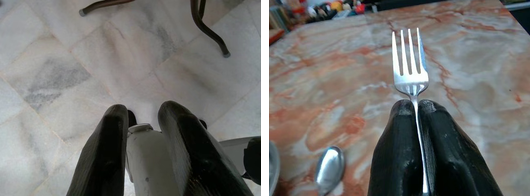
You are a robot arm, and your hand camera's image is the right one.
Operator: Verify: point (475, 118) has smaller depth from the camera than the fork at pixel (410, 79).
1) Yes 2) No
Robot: 2
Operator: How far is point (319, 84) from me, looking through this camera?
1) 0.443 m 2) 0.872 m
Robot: 1
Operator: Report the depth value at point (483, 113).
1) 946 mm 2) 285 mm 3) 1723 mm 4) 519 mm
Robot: 2
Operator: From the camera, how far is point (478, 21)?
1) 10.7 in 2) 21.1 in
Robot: 2
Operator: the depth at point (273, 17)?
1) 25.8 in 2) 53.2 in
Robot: 2
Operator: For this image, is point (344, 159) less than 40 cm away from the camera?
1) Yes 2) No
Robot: 1
